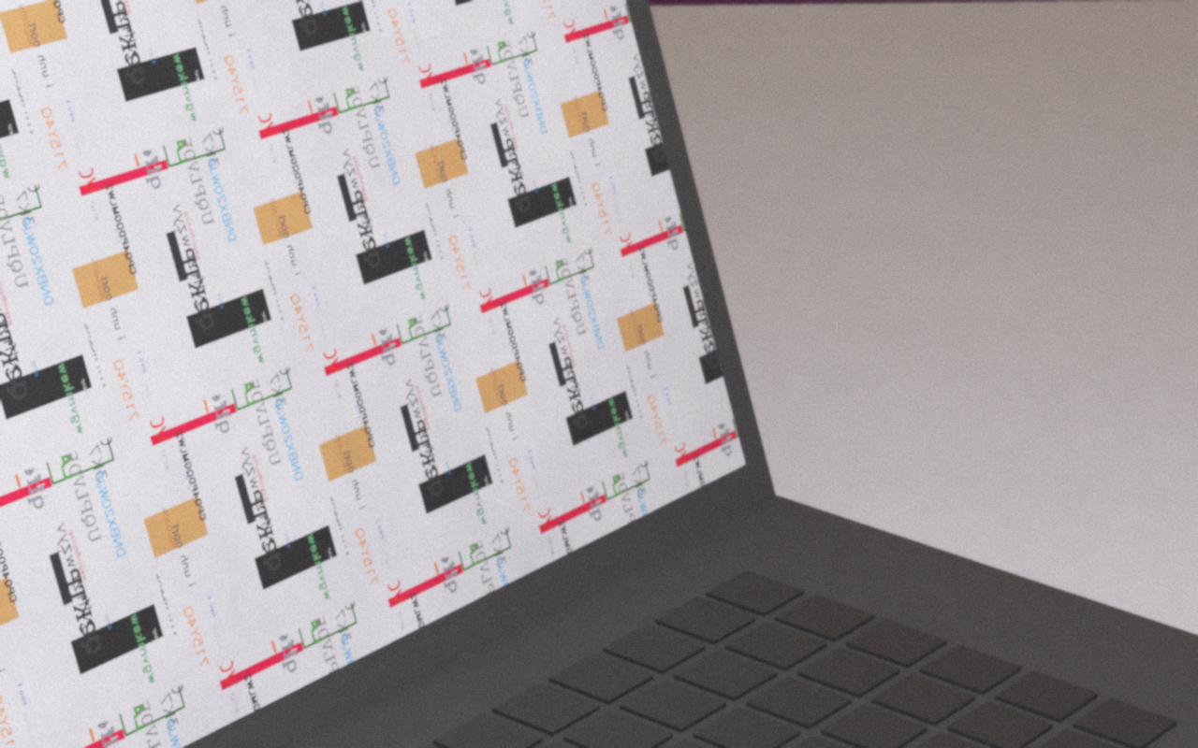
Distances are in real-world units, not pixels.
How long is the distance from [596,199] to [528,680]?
0.401 feet

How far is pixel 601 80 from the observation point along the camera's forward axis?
774 millimetres

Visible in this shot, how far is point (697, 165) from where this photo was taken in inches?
42.60

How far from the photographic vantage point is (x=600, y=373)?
0.76 meters

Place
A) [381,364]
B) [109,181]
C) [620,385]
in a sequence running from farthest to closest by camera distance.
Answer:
[620,385] → [381,364] → [109,181]

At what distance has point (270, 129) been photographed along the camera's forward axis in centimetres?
69.2

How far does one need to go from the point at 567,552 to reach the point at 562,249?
0.07 meters

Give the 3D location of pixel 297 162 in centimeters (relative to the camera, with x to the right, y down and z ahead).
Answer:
(-6.3, -4.4, 69.7)

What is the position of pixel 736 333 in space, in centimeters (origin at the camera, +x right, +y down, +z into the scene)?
(3.9, -1.2, 94.1)

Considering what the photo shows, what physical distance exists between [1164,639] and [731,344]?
130mm

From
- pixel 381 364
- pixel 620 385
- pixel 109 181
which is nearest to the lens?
pixel 109 181

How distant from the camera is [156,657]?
65.3 centimetres

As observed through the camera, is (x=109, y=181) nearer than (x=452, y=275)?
Yes

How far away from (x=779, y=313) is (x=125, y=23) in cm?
33.1

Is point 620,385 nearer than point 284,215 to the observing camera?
No

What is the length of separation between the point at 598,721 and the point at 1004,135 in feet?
1.58

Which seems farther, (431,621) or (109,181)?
(431,621)

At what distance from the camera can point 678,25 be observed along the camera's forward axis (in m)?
1.24

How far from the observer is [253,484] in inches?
26.67

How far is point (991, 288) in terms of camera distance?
3.227ft

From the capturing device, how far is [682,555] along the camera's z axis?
2.527ft

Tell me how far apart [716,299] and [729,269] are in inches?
7.57

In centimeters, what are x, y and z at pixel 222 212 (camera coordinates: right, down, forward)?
(-7.7, -3.3, 67.9)
